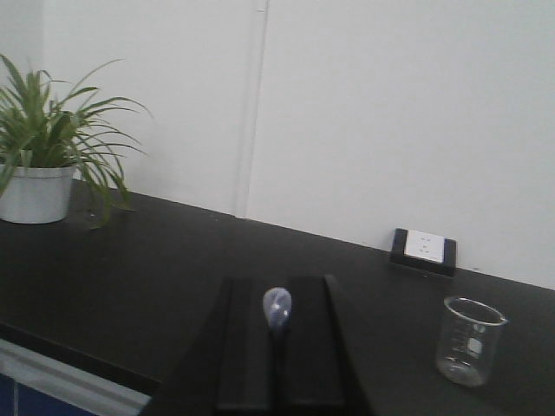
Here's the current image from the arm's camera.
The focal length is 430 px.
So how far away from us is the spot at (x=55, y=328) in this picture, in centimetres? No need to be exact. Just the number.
59
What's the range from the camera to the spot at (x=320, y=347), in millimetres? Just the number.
88
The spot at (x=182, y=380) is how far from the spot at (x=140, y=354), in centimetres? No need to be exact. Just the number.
53
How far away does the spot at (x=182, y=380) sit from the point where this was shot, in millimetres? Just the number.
78
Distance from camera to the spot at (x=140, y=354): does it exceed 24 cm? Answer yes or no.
Yes.
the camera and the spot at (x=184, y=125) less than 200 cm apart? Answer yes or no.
Yes.
